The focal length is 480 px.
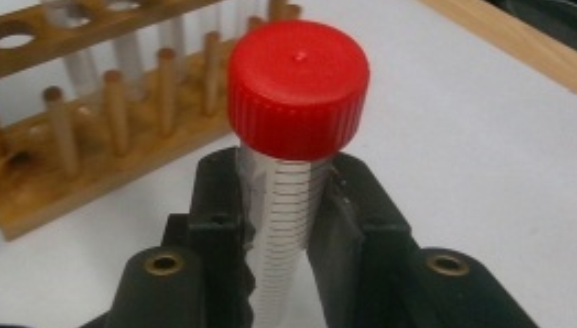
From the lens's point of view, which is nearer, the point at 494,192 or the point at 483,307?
the point at 483,307

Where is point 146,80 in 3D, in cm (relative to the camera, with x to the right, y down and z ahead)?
(-8.9, -5.2, 29.0)

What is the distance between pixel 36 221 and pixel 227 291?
0.664 feet

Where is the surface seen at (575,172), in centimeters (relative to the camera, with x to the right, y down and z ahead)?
(18.6, 0.6, 33.7)

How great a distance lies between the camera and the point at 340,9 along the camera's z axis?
430mm

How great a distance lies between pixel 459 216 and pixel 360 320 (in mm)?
231

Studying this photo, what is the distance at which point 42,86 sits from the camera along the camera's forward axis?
0.312 metres

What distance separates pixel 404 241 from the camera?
0.256 ft

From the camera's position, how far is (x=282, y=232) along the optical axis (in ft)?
0.293

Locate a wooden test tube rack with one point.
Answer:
(95,108)

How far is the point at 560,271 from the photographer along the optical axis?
28.2 centimetres

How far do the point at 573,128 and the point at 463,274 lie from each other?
34.7cm

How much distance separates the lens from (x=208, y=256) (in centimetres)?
7.5

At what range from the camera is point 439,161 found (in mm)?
324

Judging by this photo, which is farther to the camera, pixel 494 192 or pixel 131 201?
pixel 494 192

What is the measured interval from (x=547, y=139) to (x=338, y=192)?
31.8 centimetres

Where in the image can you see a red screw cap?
(296, 89)

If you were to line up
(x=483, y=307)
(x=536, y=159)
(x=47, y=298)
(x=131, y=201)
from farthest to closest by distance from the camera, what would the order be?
(x=536, y=159) > (x=131, y=201) > (x=47, y=298) > (x=483, y=307)

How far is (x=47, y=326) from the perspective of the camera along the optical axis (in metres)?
0.211
